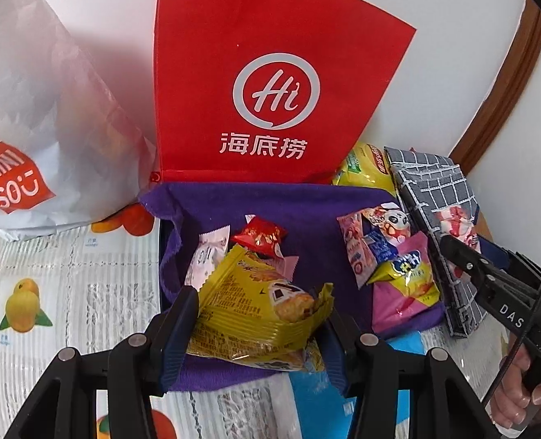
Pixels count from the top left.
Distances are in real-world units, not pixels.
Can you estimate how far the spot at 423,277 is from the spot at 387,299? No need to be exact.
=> ~0.05 meters
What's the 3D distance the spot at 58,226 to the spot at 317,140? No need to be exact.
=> ~0.32 meters
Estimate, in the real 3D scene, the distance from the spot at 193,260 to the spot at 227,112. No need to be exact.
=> ~0.15 meters
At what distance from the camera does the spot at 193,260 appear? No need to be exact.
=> ~0.24 meters
